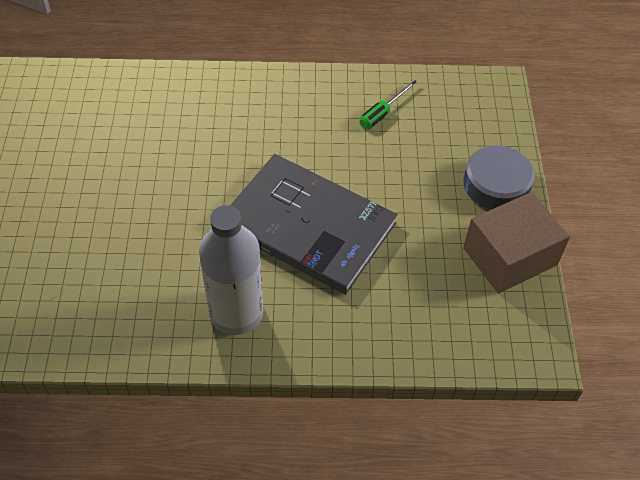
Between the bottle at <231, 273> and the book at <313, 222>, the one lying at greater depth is the book.
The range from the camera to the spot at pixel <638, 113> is 210.6 cm.
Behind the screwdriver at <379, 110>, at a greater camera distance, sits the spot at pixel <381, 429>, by 46.7 cm.
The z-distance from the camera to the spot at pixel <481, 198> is 109.0 cm.
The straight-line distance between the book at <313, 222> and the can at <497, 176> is 23.6 cm.
